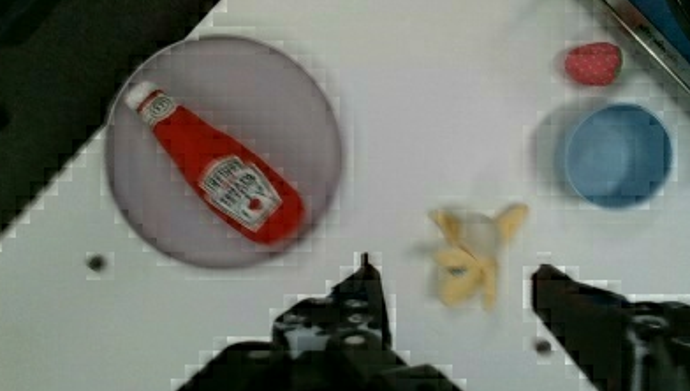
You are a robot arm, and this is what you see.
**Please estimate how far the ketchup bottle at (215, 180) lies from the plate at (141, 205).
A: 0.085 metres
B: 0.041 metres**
A

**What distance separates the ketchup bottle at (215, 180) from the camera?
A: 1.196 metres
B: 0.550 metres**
B

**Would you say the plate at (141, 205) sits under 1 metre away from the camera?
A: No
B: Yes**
B

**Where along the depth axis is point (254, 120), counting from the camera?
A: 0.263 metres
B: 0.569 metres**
B

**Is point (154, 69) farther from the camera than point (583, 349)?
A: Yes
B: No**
A

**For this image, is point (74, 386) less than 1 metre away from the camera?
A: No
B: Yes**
B

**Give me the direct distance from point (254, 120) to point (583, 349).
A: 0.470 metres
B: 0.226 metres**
A

